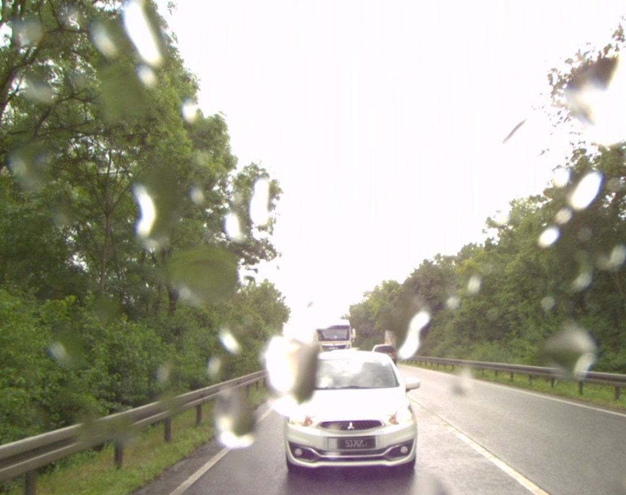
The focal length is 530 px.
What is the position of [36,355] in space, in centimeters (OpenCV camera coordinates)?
(-451, 179, 877)

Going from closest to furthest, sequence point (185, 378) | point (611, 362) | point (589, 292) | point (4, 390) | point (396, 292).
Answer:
point (4, 390) < point (185, 378) < point (611, 362) < point (589, 292) < point (396, 292)

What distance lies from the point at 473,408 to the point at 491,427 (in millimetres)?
3024

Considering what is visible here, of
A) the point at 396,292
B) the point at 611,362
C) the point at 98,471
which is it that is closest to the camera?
the point at 98,471

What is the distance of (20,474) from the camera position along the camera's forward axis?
4.59 m

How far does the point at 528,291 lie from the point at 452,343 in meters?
8.99

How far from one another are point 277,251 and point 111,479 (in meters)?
15.4

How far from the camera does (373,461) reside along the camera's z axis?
236 inches

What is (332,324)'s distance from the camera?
118ft

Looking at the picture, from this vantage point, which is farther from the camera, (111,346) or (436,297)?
(436,297)

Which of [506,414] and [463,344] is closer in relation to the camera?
[506,414]

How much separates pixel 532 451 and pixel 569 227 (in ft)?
43.5

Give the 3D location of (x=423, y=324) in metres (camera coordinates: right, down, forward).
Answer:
(11.66, 8.04, 54.08)

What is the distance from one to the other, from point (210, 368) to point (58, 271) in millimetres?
5691

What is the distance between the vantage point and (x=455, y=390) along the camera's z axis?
1796 centimetres

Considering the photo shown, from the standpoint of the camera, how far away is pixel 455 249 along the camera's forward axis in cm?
6709

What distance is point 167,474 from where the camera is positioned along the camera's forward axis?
6.59 metres

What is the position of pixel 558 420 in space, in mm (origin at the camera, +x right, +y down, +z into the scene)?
(5443, 3741, 10805)

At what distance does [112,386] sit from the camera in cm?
982

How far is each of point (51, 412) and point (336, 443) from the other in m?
5.35

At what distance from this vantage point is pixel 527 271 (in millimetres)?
30627

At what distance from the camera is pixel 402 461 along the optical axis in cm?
605

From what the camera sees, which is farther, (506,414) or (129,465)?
(506,414)
